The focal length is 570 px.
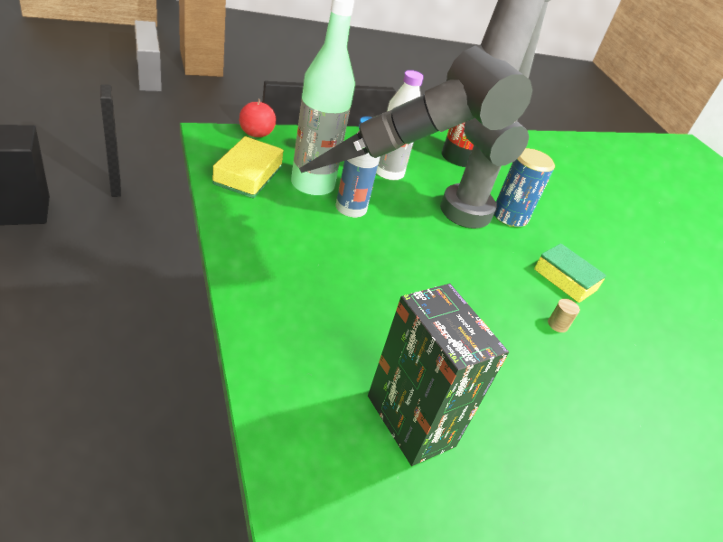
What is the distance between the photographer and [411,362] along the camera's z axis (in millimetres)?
572

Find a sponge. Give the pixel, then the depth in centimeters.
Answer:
(569, 272), 87.6 centimeters

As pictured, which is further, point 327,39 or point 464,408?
point 327,39

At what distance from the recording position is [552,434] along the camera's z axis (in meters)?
0.68

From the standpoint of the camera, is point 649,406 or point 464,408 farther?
point 649,406

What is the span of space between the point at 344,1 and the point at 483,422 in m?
0.58

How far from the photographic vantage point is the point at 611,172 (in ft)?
4.04

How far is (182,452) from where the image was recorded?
1467 millimetres

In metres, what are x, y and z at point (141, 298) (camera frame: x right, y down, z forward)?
(-0.698, 0.087, 1.821)

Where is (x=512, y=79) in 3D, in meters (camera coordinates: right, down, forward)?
(0.168, -0.212, 0.637)

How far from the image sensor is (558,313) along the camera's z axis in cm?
80.8

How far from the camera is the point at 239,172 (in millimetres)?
901

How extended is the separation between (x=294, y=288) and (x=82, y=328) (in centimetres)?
117.6

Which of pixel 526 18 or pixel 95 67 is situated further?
pixel 95 67

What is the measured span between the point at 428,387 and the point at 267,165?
20.40 inches

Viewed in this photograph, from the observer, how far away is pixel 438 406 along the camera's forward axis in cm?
54.5

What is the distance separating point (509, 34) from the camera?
66.7 cm

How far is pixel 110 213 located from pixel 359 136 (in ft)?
5.41
